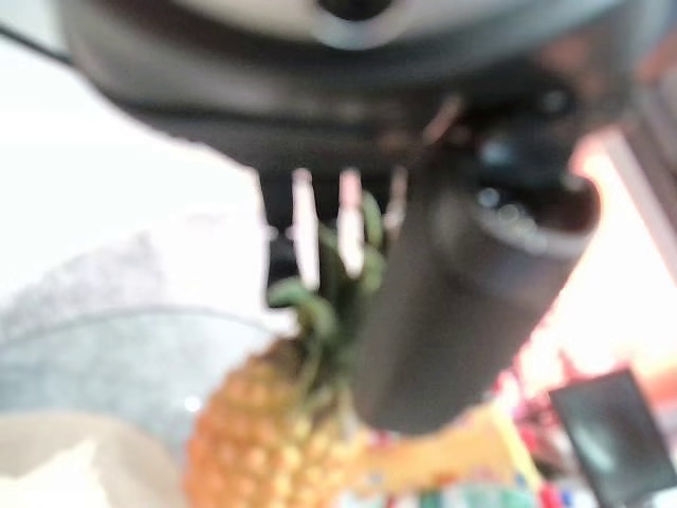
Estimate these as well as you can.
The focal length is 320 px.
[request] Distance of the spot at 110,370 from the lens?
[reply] 8 in
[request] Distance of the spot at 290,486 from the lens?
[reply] 6 in
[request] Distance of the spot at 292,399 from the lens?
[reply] 6 in
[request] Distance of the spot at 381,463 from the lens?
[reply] 14 in
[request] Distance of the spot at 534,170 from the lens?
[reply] 2 in
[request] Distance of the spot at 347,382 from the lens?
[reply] 6 in
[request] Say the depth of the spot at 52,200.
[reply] 20 in
